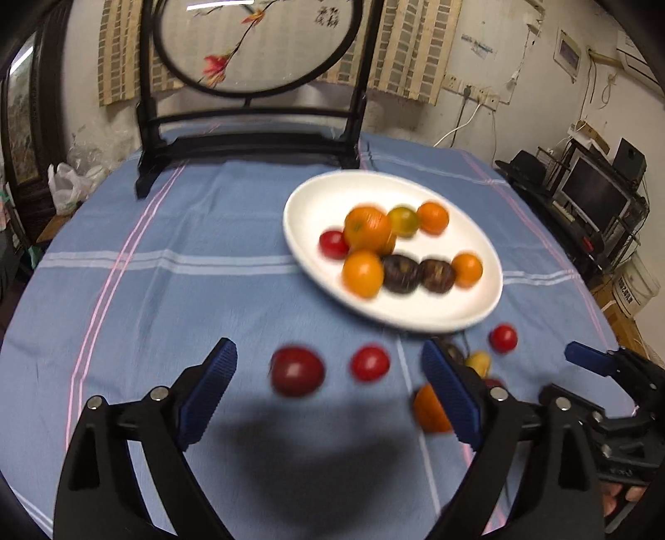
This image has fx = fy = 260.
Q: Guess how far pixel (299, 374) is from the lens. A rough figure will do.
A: 15 cm, roughly.
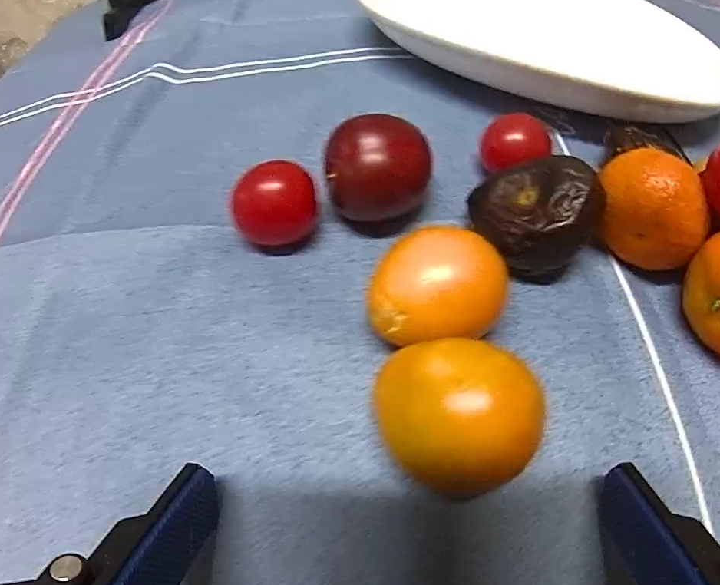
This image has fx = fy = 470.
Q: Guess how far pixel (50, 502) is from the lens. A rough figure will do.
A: 11 cm, roughly.
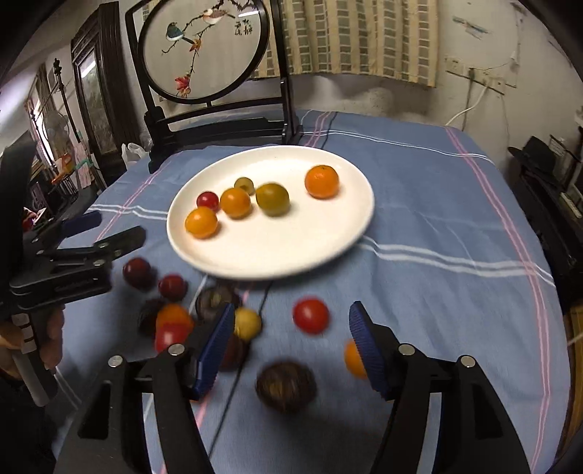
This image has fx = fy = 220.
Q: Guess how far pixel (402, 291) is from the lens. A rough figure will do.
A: 19 cm, roughly.
